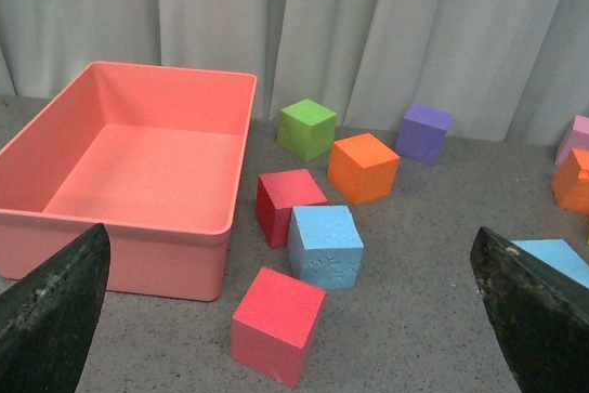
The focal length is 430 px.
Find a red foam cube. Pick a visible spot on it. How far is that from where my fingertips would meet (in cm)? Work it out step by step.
Where the fingertips would meet: at (291, 240), depth ≈ 10.2 cm
Red foam cube: at (275, 318), depth ≈ 33.7 cm
Forward = object depth - fingertip depth = 33.7 - 10.2 = 23.5 cm
Right of the fingertips ≈ 1.2 cm
Down from the fingertips ≈ 10.4 cm
Straight-line distance = sqrt(forward^2 + right^2 + down^2) = sqrt(23.5^2 + 1.2^2 + 10.4^2) = 25.7 cm
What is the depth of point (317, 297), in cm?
35.6
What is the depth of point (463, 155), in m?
0.675
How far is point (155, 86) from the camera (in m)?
0.637
